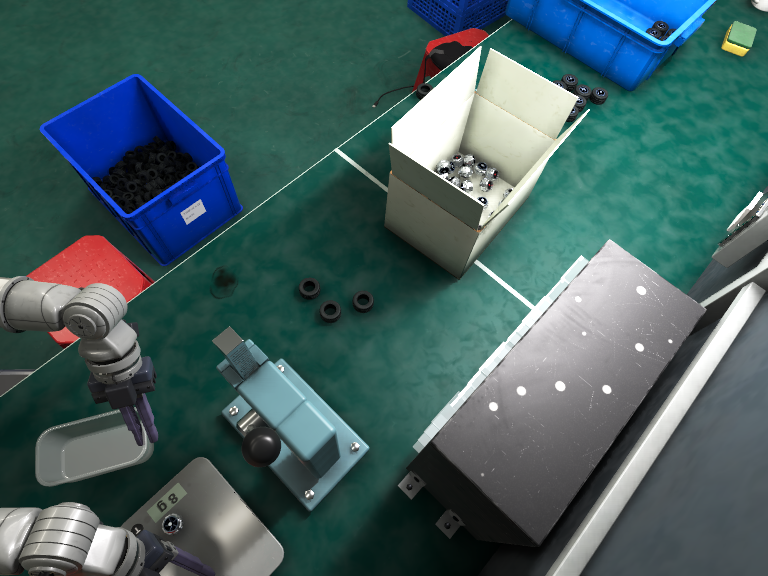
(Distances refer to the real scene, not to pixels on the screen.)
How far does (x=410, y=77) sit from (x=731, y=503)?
89.64 inches

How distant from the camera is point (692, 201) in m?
1.133

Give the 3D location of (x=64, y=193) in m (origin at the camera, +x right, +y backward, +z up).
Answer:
(-1.262, -1.931, 0.373)

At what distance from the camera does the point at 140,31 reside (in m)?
2.355

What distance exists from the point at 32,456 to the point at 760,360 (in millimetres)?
1046

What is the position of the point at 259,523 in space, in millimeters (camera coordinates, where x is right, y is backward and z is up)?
(-198, -778, -375)

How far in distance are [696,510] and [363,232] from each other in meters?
0.776

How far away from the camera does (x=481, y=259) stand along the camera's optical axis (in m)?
1.034

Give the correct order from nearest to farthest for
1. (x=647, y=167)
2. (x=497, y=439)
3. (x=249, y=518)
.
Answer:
1. (x=497, y=439)
2. (x=249, y=518)
3. (x=647, y=167)

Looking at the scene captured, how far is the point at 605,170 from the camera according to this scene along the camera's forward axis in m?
1.159

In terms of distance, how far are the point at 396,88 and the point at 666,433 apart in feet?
6.791

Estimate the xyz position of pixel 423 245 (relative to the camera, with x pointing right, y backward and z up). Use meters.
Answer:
(0.081, -1.003, 0.087)

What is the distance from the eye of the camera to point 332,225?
105.0 cm

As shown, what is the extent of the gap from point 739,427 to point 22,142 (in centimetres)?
252.4

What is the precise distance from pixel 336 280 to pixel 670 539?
71.6 centimetres

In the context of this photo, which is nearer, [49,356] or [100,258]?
[100,258]

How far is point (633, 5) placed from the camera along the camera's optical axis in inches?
55.59

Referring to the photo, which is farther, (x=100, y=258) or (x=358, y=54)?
(x=358, y=54)

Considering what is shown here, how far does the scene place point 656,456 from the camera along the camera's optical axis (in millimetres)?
532

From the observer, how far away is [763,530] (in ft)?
1.032

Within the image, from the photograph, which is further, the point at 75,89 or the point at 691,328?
the point at 75,89

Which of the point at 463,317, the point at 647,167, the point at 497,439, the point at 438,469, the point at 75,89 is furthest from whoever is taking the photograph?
the point at 75,89

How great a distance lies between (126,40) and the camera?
91.45 inches
